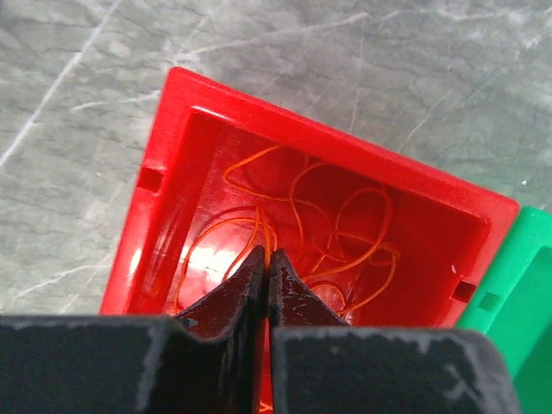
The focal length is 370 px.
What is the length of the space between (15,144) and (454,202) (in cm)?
20.8

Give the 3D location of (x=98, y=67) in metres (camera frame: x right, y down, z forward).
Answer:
(-0.086, -0.068, 0.182)

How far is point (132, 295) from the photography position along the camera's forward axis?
129 millimetres

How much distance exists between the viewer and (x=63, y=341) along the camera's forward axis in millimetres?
33

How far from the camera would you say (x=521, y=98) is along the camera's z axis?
18.3 centimetres

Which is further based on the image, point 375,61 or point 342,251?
point 342,251

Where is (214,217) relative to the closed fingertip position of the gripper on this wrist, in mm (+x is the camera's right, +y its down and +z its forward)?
(-31, -13, 51)

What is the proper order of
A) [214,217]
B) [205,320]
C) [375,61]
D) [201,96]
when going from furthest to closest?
[214,217] → [375,61] → [201,96] → [205,320]

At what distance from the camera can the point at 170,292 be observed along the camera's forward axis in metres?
0.211

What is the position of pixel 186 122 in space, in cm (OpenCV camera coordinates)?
(-2.7, -2.5, 11.2)

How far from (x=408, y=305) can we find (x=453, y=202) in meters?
0.055

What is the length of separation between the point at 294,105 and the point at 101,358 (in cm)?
16.8

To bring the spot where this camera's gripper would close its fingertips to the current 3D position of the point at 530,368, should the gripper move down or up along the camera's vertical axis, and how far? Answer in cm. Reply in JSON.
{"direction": "down", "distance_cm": 8.0}

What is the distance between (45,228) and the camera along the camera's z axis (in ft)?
0.676

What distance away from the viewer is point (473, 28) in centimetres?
17.5

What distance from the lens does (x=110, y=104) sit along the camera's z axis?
187mm

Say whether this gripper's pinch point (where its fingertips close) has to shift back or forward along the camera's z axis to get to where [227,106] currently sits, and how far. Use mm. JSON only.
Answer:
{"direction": "back", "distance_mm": 39}

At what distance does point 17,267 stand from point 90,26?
13.8 cm

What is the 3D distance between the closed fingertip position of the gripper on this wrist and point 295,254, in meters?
0.057

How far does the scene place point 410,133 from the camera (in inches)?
7.44

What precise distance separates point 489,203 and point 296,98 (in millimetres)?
104

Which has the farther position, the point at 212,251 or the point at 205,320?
the point at 212,251

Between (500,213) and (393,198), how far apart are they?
79 millimetres

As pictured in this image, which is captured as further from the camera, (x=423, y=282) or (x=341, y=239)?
(x=341, y=239)

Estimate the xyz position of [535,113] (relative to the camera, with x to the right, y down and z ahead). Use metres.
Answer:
(0.132, -0.048, 0.185)

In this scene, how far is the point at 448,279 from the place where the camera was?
0.423 feet

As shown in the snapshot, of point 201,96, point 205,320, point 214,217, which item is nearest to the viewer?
point 205,320
